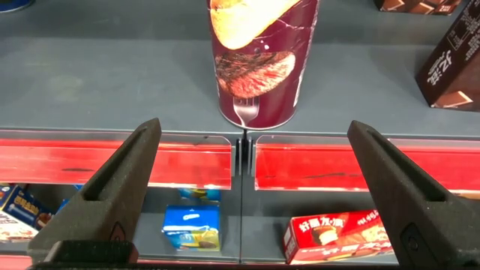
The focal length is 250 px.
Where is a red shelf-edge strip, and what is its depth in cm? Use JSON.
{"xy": [37, 160], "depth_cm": 20.0}
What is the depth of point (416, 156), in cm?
18.7
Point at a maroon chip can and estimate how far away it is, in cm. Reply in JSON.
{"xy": [262, 28], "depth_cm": 13.3}
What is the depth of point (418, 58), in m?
0.253
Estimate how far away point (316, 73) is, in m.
0.237
